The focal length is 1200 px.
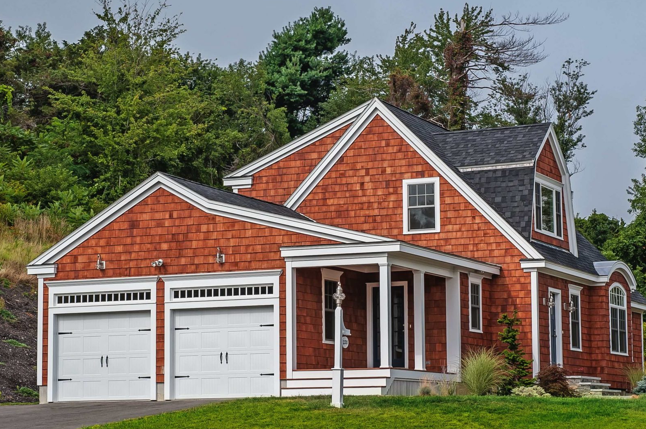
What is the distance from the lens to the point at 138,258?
27.2m

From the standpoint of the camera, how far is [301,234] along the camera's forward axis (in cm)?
2599

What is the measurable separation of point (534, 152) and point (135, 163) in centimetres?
2587

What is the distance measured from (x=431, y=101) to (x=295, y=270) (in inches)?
1405

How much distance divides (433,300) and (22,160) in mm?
27661

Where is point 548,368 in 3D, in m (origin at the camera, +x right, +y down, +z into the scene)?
(5.20, 3.56, 27.56)

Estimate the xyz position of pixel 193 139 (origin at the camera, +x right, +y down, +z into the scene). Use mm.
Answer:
(-5950, -3471, 55522)

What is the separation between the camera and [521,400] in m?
22.5

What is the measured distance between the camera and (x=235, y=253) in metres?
26.4

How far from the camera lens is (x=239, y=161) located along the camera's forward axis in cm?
6007

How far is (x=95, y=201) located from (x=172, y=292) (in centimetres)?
2372

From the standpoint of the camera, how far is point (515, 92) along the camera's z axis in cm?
5859

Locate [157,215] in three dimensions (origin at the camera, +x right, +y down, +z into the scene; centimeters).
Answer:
(-373, 3, 2713)

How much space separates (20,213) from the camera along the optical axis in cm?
4490

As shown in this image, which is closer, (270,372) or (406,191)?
(270,372)

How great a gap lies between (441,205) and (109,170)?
26010mm

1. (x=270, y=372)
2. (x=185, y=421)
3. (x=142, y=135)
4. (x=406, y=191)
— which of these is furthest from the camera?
(x=142, y=135)

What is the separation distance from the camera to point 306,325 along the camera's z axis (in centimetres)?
2628

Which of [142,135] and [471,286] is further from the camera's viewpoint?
[142,135]

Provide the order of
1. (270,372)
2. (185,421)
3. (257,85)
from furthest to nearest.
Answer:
(257,85)
(270,372)
(185,421)

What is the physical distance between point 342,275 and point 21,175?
2496cm

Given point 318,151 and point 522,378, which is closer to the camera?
point 522,378

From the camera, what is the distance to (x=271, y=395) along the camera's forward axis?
25.5 meters
